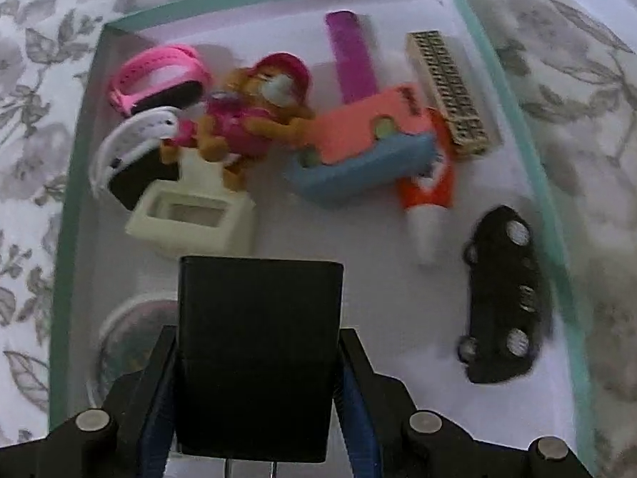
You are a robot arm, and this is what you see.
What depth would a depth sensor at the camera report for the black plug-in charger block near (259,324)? around 10.5cm
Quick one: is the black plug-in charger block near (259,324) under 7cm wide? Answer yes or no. yes
